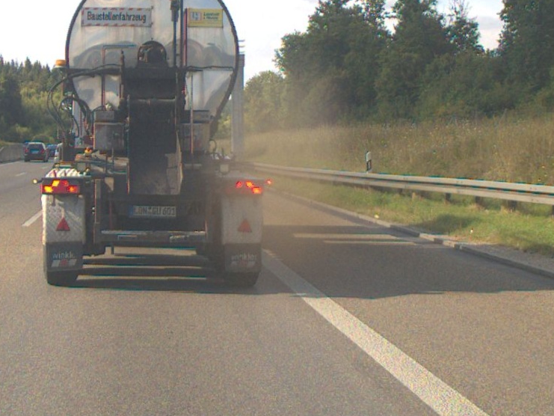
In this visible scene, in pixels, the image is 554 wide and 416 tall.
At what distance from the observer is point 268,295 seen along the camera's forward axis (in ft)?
41.9

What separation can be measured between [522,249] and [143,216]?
26.4 ft

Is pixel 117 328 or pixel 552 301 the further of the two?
pixel 552 301

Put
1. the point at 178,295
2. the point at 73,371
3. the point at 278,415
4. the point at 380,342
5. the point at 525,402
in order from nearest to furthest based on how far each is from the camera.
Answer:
the point at 278,415, the point at 525,402, the point at 73,371, the point at 380,342, the point at 178,295

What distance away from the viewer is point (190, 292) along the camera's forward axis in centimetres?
1279

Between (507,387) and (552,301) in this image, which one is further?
(552,301)

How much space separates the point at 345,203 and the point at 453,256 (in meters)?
13.7

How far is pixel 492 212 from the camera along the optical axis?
23.8 m

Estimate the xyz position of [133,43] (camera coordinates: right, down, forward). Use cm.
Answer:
(-162, -178, 1353)

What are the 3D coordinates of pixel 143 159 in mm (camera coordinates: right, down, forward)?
(-1450, -496, 13095)

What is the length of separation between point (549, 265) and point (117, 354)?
9.00 meters

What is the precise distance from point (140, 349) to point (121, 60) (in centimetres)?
505

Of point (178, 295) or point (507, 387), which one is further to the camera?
point (178, 295)

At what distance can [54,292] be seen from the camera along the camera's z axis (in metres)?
12.7

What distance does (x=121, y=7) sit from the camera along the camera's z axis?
13.6 metres

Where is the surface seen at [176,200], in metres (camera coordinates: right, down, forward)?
(-1.09, -0.08, 13.02)

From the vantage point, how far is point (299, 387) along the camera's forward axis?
796 centimetres

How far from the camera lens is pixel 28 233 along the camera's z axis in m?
20.8

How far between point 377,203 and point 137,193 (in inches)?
669

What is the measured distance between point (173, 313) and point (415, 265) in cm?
581

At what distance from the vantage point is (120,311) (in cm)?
1116

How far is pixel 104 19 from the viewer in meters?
13.5

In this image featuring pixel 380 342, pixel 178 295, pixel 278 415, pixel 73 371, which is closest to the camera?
pixel 278 415
